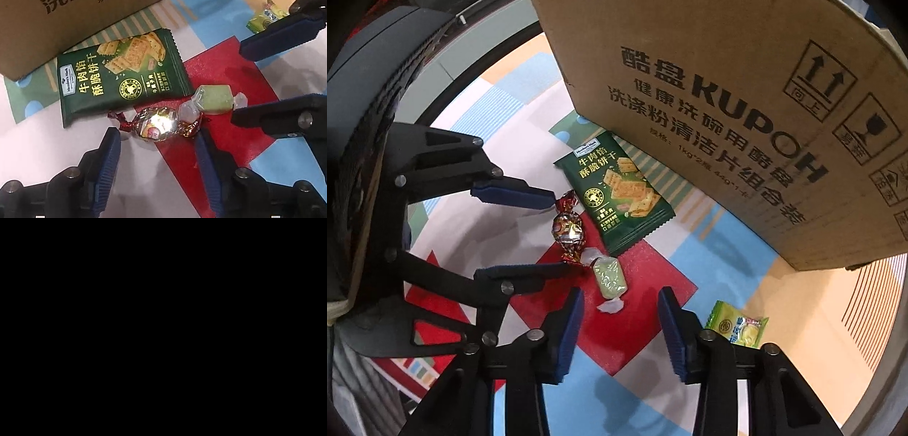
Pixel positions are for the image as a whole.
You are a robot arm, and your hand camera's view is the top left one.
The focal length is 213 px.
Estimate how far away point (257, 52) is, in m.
0.123
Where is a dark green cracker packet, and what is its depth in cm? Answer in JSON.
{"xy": [122, 72], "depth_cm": 13.5}
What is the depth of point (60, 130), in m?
0.131
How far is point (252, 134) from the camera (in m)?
0.136
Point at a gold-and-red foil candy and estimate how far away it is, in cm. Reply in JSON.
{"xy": [158, 124], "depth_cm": 12.3}
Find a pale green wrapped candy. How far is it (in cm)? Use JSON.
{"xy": [214, 99], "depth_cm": 13.3}
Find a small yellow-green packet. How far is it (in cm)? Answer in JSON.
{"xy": [265, 16], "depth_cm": 15.7}
